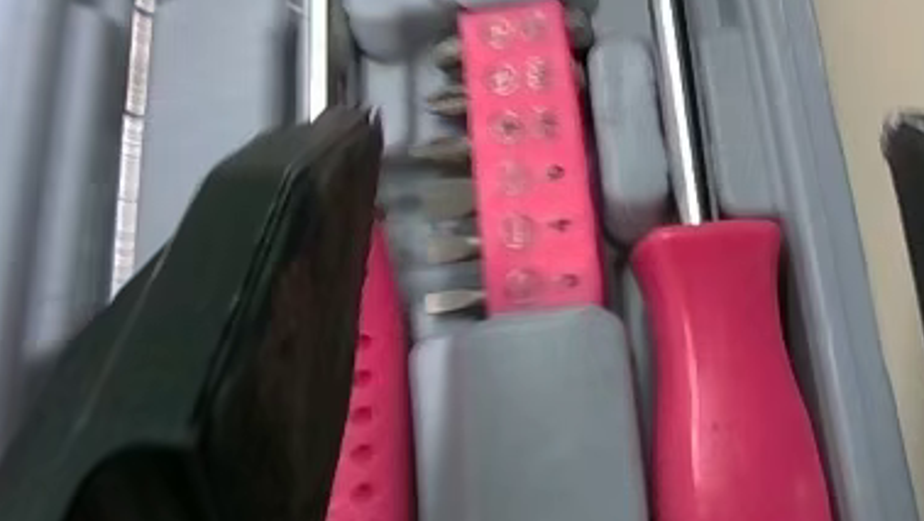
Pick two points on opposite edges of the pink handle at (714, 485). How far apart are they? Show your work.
Physical size ≈ 2.0 cm
Opposite edges: (654, 494), (821, 471)
Size in pixels = √((821 - 654)² + (494 - 471)²) = 169 px
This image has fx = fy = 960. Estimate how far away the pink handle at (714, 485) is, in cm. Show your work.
Distance = focal length × physical size / size in pixels = 960 × 2.0 / 169 = 11.4 cm
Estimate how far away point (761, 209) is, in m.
0.129
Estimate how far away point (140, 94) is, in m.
0.140
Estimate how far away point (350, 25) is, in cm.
14.4
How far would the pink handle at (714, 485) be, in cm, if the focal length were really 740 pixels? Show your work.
Distance = focal length × physical size / size in pixels = 740 × 2.0 / 169 = 8.8 cm
